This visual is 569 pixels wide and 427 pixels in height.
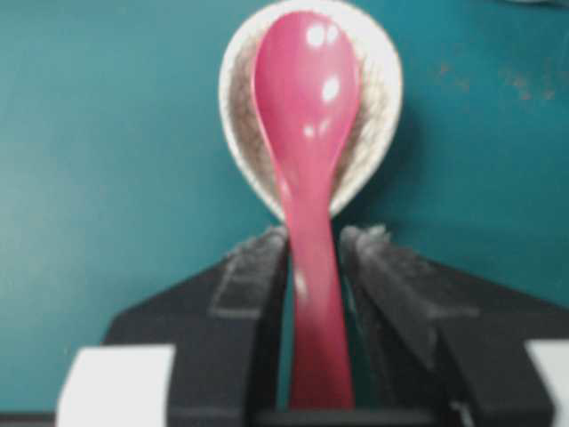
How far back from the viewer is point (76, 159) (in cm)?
20.5

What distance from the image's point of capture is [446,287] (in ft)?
0.33

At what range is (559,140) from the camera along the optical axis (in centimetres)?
22.3

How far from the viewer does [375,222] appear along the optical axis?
0.20m

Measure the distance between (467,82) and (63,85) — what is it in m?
0.16

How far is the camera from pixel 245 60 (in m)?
0.20

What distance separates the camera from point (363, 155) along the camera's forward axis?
191 mm

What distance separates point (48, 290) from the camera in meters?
0.18

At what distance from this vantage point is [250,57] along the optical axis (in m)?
0.20

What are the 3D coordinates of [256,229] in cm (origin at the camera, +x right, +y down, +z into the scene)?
(-0.8, 0.3, 19.9)

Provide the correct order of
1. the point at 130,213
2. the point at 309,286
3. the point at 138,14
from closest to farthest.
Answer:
the point at 309,286, the point at 130,213, the point at 138,14

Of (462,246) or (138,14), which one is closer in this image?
(462,246)

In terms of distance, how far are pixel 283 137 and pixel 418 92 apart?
0.07m

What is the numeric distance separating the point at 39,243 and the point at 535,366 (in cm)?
16.3

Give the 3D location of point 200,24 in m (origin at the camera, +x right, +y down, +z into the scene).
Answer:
(-0.033, -0.080, 0.235)

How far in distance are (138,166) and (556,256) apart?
0.494 ft

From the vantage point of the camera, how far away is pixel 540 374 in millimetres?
72

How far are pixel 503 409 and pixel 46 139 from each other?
0.609 feet

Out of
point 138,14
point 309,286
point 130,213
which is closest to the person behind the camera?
point 309,286

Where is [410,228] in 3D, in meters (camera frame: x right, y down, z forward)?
(0.045, 0.002, 0.203)

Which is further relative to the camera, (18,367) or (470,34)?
(470,34)

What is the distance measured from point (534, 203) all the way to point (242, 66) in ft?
0.38
